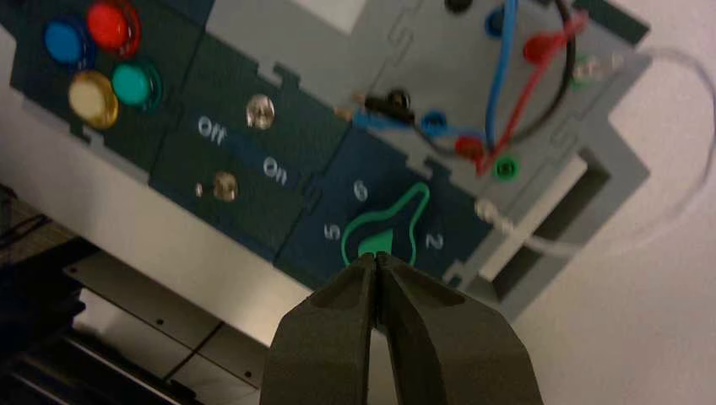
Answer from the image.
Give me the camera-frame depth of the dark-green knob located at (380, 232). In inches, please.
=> Maybe 8.2 inches.
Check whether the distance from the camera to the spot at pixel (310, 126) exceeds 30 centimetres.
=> No.
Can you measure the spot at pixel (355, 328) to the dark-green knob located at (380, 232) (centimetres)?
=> 13.0 centimetres or so.
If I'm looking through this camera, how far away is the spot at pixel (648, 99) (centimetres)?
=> It's roughly 19.8 centimetres from the lens.
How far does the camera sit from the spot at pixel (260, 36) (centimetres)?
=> About 19.9 centimetres from the camera.
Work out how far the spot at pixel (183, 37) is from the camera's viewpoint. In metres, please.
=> Maybe 0.206 metres.
